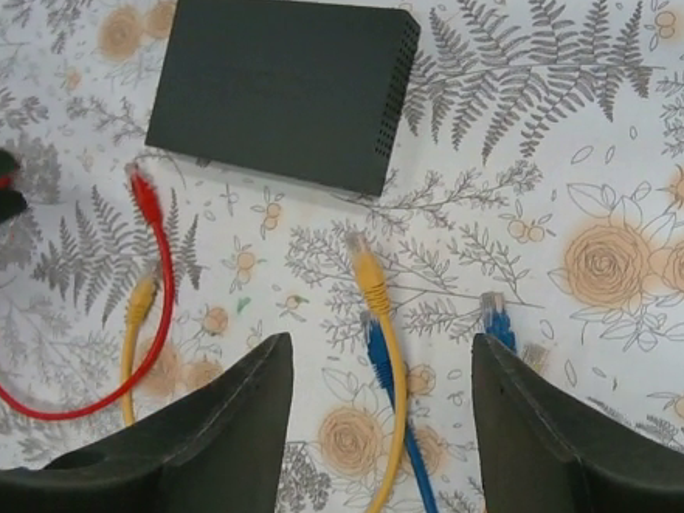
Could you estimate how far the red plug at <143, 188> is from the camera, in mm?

roughly 419 mm

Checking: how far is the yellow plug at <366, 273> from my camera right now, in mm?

roughly 338 mm

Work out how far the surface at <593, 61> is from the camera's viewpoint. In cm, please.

roughly 30.3 cm

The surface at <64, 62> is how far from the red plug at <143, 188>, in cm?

roughly 13.4 cm

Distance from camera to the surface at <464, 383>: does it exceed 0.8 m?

nope

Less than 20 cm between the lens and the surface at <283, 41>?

nope

